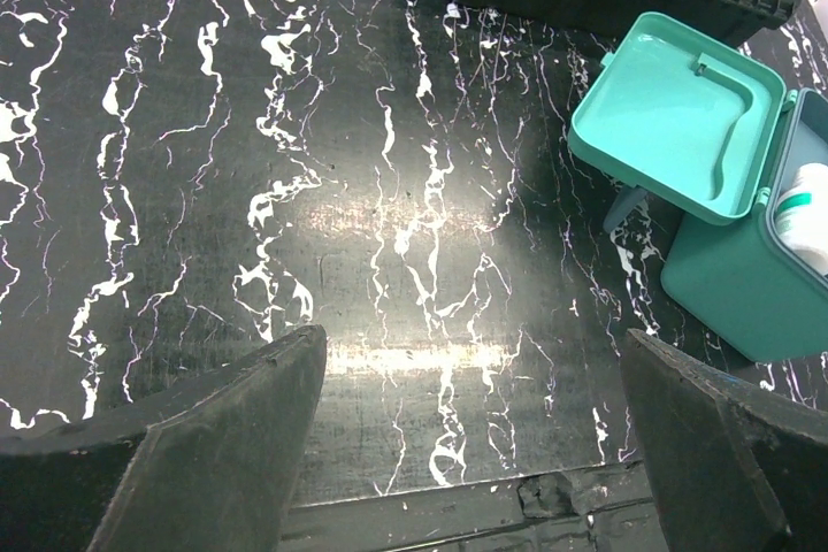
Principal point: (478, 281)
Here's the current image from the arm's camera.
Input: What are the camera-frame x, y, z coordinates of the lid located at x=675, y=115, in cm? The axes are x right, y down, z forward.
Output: (18.4, -15.4, 46.0)
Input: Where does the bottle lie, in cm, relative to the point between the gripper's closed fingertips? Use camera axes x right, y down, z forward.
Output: (25.9, -6.8, 23.4)
